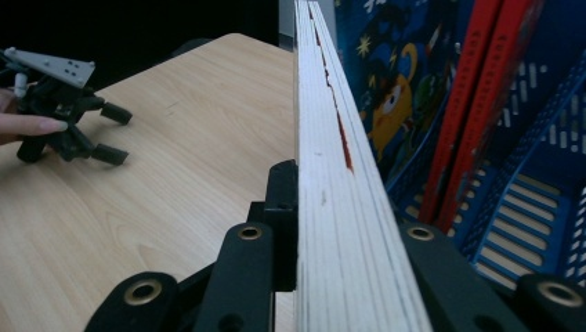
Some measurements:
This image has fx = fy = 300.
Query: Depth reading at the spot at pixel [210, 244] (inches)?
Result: 13.1 inches
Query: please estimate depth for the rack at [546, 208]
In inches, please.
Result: 14.0 inches
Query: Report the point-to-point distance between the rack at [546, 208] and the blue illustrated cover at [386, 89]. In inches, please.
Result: 10.1 inches
